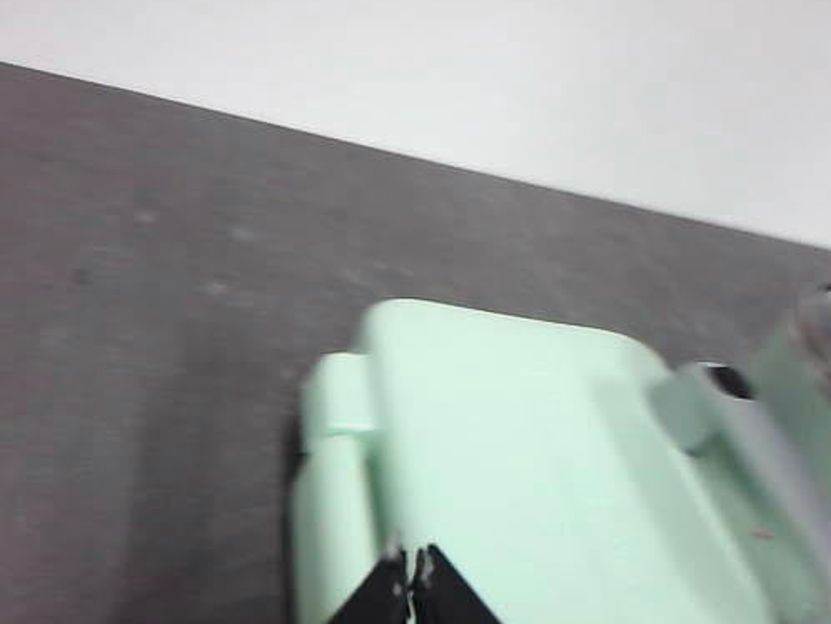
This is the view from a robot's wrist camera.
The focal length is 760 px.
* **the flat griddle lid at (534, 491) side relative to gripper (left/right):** Right
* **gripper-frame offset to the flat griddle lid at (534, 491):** 4.6 cm right, then 6.9 cm down, then 15.6 cm forward
